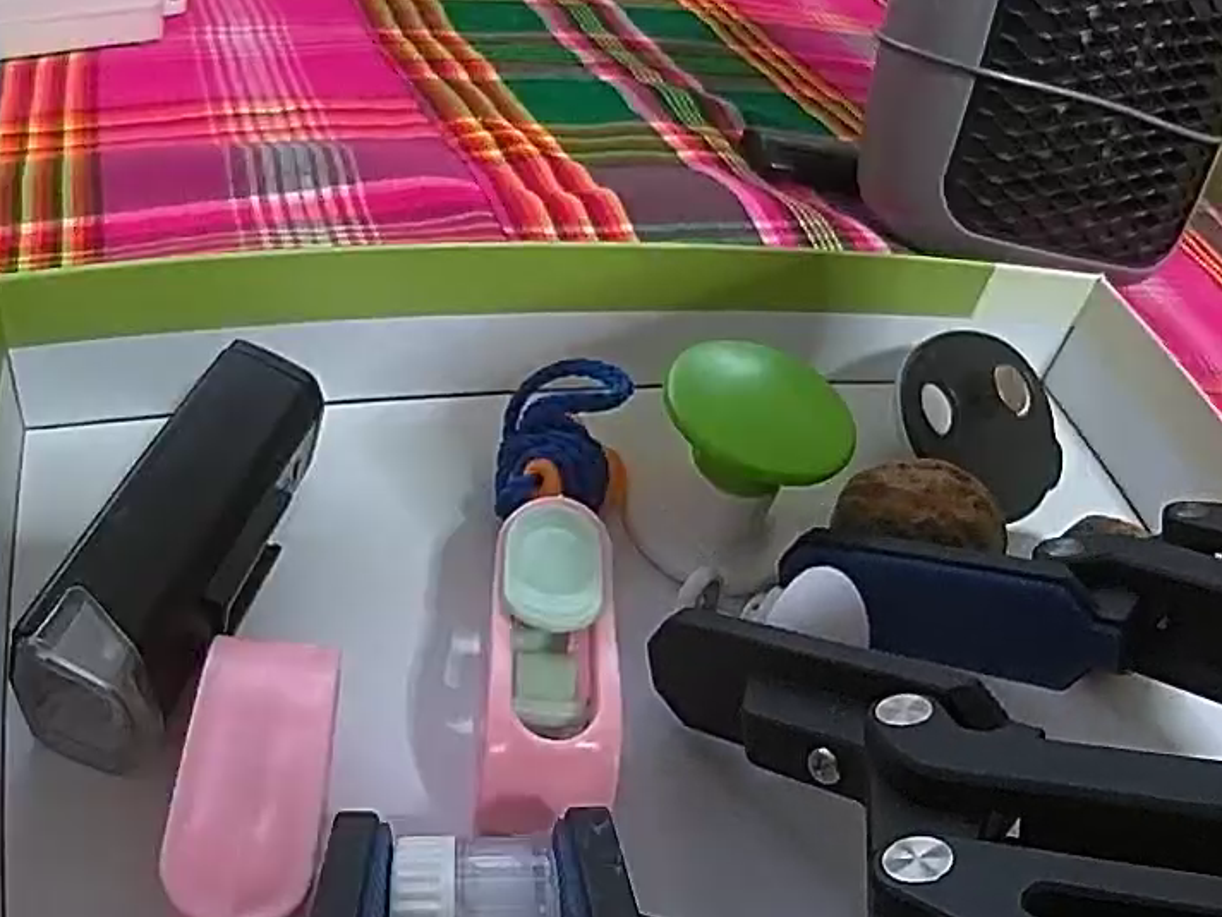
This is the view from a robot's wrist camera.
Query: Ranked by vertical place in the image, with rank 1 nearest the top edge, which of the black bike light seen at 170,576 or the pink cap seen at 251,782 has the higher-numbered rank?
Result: The pink cap.
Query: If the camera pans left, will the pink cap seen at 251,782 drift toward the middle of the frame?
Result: Yes.
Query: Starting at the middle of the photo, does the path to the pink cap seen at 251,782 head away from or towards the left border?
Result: Towards.
